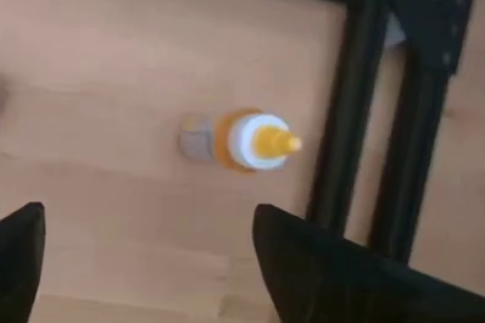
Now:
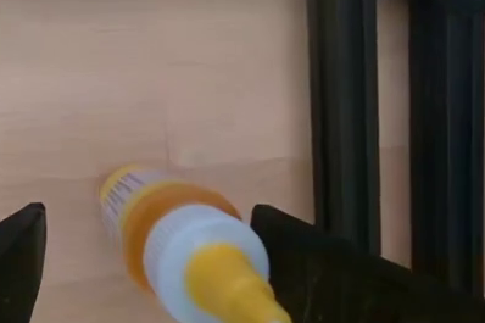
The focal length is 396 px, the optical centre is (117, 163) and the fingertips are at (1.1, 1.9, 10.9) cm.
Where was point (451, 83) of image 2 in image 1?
[417, 117]
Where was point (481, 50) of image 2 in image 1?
[442, 101]
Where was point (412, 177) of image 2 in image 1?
[382, 175]
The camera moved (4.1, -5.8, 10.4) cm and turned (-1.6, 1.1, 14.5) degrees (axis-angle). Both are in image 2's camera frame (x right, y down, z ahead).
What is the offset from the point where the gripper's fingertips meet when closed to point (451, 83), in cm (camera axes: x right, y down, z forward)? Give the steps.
Match in image 1: (417, 117)
Lens distortion: small
With the camera's turn undone = (417, 117) rotated by (1.6, -1.1, -14.5) degrees = (385, 34)
Shift in x = 385 − 451 = -66 px
Pixels from centre = 385 − 117 = 268 px
Depth = (focal length × move right − pixels from centre × move ahead) / shift = (396 × 4.1 − 268 × 10.4) / (-66) = (1623.6 − 2787.2) / (-66) = -1163.6 / (-66) = 17.6 cm
Right of the camera ≈ 15.0 cm
Down from the camera ≈ -3.6 cm
Offset = (right, down, depth) − fingertips = (15.0, -3.6, 17.6) − (1.1, 1.9, 10.9) = (13.9, -5.5, 6.7) cm
Between the fingers? no
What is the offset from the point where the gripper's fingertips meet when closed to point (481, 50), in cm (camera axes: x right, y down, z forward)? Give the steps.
Match in image 1: (442, 101)
Lens distortion: small
With the camera's turn undone = (442, 101) rotated by (1.6, -1.1, -14.5) degrees = (405, 13)
Shift in x = 405 − 481 = -76 px
Pixels from centre = 405 − 117 = 288 px
Depth = (focal length × move right − pixels from centre × move ahead) / shift = (396 × 4.1 − 288 × 10.4) / (-76) = (1623.6 − 2995.2) / (-76) = -1371.6 / (-76) = 18.0 cm
Right of the camera ≈ 16.8 cm
Down from the camera ≈ -5.1 cm
Offset = (right, down, depth) − fingertips = (16.8, -5.1, 18.0) − (1.1, 1.9, 10.9) = (15.7, -7.0, 7.1) cm
Between the fingers? no
